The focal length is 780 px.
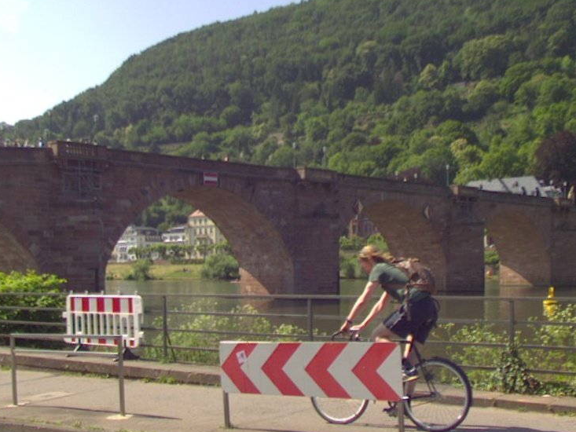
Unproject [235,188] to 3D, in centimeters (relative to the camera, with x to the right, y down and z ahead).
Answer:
(-497, -246, 7284)

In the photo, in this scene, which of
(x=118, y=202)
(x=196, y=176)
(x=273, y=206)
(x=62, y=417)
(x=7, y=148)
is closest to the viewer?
(x=62, y=417)

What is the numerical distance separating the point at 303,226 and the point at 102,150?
2369cm

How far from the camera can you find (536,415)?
827cm

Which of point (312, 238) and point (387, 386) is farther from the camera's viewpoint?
point (312, 238)

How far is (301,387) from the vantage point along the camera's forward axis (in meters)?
7.23

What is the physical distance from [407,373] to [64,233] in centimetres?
5490

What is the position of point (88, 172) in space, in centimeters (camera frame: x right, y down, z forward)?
(-1576, -335, 6134)

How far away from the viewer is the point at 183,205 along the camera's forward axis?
77.6 meters

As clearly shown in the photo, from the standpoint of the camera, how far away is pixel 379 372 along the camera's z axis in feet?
22.4

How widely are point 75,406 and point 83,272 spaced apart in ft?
165

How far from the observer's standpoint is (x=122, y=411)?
9.30 m

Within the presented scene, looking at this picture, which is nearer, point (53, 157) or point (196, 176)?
point (53, 157)

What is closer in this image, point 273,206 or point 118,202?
point 118,202

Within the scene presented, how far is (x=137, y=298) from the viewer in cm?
1229

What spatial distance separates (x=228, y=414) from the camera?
349 inches

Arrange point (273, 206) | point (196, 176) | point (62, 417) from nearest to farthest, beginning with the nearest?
point (62, 417)
point (196, 176)
point (273, 206)

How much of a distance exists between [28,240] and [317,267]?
3011cm

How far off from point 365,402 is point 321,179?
240 ft

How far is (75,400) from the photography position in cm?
1042

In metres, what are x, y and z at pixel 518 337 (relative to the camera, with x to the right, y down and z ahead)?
(3.62, 1.88, 12.60)

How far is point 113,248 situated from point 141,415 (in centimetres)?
5530

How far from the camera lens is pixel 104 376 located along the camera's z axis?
468 inches
